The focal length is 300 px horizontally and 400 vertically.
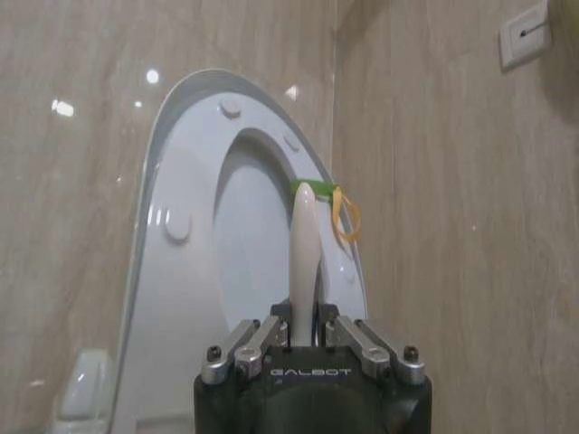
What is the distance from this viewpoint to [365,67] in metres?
1.076

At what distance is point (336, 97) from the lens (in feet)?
3.862

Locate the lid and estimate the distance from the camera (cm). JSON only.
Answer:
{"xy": [176, 281], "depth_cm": 35.2}

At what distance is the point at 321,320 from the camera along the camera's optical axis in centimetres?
17.9

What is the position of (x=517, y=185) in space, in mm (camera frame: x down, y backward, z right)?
(-57, -641, 501)

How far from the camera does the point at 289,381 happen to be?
118 mm

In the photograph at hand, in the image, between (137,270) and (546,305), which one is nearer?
(137,270)

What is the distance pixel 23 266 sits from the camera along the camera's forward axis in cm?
55.2

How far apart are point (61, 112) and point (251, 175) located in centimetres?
43.2

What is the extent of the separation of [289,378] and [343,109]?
1.100m

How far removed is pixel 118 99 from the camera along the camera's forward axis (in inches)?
27.27

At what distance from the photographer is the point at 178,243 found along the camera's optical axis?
36.9 centimetres

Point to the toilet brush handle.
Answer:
(302, 245)

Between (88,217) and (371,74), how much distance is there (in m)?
0.920

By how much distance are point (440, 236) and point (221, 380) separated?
0.759 meters

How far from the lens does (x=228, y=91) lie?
0.586m

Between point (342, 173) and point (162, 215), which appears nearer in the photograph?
point (162, 215)

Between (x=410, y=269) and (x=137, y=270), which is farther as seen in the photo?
(x=410, y=269)

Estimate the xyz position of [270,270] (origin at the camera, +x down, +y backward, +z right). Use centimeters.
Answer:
(6.6, -51.1, -3.7)
